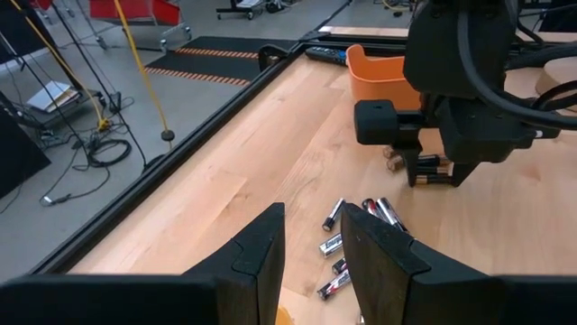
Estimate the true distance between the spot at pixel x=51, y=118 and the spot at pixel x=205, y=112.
4.3 feet
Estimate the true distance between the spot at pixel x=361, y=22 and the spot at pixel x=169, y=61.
7.5 feet
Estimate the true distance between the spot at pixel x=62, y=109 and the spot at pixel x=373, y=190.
9.7 feet
